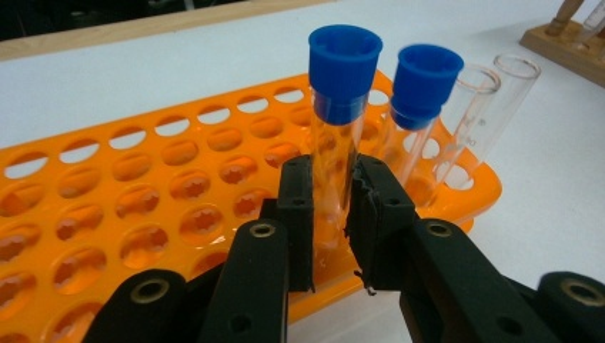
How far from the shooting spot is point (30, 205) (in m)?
0.139

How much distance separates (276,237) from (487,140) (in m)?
0.105

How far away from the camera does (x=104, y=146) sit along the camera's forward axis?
157 mm

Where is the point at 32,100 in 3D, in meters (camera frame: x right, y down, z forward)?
(-0.223, -0.059, 0.254)

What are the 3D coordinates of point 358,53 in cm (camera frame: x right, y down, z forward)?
(1.2, -2.5, 6.6)

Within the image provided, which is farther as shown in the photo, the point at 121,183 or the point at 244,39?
the point at 244,39

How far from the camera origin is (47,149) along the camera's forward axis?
0.504ft

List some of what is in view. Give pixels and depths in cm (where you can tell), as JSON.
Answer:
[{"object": "orange tube rack", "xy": [141, 207], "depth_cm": 13.9}, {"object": "clear test tube", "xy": [333, 153]}]

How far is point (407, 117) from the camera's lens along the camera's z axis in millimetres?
87

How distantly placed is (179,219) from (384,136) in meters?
0.090

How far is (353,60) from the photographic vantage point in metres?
0.060

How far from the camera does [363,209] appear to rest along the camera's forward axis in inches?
3.31

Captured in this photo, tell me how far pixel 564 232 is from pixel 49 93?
392mm

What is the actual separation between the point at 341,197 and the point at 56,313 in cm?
10.5

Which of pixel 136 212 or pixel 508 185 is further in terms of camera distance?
pixel 508 185

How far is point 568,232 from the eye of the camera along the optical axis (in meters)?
0.181

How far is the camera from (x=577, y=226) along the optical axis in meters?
0.184
